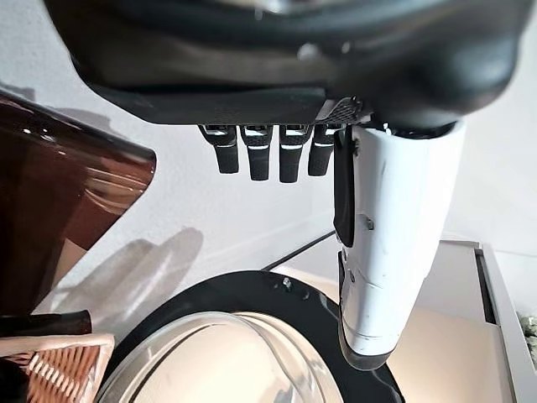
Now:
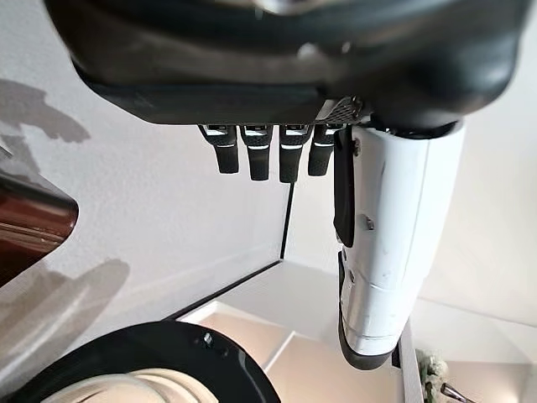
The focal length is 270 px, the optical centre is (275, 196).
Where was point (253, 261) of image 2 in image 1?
[315, 229]
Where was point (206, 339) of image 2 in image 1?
[286, 283]
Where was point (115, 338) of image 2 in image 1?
[201, 288]
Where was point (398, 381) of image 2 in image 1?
[496, 337]
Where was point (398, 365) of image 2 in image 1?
[494, 322]
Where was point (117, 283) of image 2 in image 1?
[194, 249]
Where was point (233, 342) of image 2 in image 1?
[313, 287]
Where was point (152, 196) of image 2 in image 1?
[214, 167]
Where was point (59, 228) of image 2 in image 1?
[142, 174]
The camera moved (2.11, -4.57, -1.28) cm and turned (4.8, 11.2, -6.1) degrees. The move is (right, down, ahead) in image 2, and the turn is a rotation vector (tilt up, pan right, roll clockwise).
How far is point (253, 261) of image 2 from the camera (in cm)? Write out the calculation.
In image 1: (315, 229)
Lens distortion: small
Corrected for the turn = (315, 229) rotated by (-4.8, -11.2, 6.1) degrees = (257, 253)
Disparity in y = 253 - 261 = -8 px, too small to triangulate
Depth ≈ 142.4 cm
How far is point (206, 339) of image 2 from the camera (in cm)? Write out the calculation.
In image 1: (286, 283)
Lens distortion: small
Corrected for the turn = (286, 283) rotated by (-4.8, -11.2, 6.1) degrees = (221, 308)
Disparity in y = 308 - 339 = -31 px
Pixels from centre = 308 - 196 = 112 px
Depth = (focal length * move down - pixels from centre * move ahead) / disparity = (270 * (-4.57) - 112 * (-1.28)) / (-31) = (-1233.9 - (-143.36)) / (-31) = -1090.54 / (-31) = 35.2 cm
